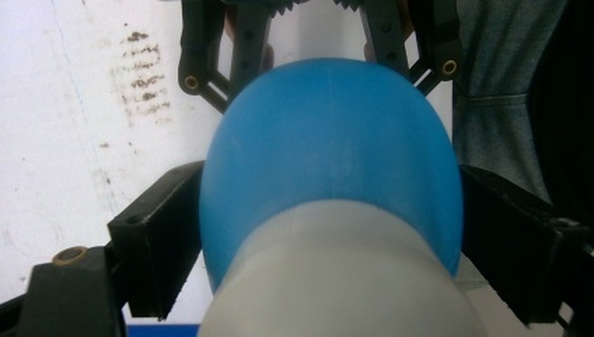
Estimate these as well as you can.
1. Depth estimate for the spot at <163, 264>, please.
About 0.076 m.
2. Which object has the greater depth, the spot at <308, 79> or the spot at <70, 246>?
The spot at <70, 246>.
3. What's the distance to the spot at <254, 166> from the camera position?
About 0.072 m.
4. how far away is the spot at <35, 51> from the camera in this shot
About 0.244 m.
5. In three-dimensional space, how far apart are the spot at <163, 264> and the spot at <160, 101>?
About 0.202 m.
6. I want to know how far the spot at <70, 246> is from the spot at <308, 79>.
About 0.318 m.
